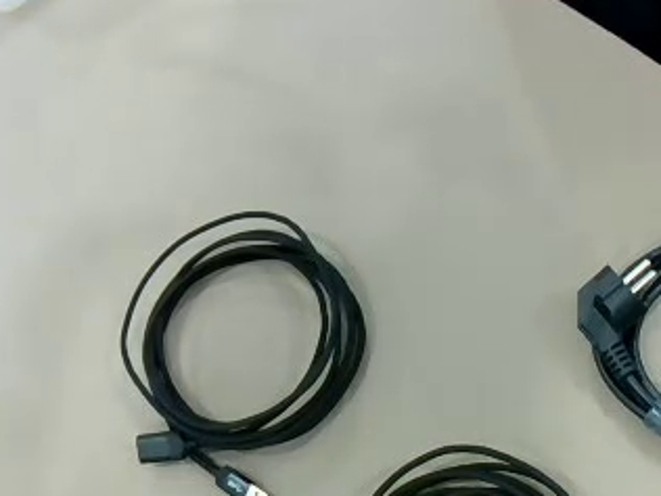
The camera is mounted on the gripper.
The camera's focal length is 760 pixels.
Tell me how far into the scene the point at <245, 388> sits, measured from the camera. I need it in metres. 0.463 m or so.
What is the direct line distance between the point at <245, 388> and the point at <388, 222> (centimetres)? It's about 14.2 cm.
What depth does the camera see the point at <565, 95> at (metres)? Looks like 0.521 m.
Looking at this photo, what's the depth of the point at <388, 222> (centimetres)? Looks like 49.9 cm.
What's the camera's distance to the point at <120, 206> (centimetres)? It's about 56.7 cm away.
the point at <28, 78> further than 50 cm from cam yes
